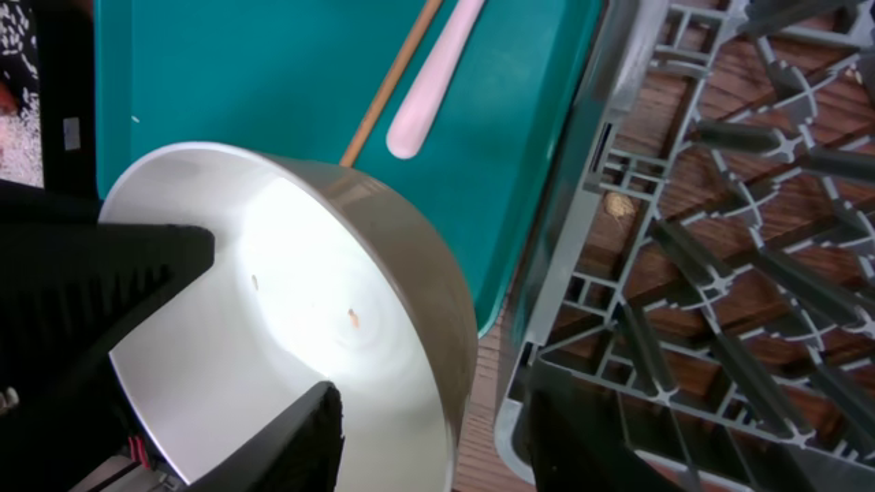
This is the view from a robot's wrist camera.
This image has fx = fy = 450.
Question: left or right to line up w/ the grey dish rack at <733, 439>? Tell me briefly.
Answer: I'd say right.

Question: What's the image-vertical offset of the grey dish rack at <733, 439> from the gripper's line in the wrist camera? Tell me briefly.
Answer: Shift 13.6 centimetres down to line up.

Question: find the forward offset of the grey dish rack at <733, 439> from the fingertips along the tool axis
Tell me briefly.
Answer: Around 11.2 centimetres to go.

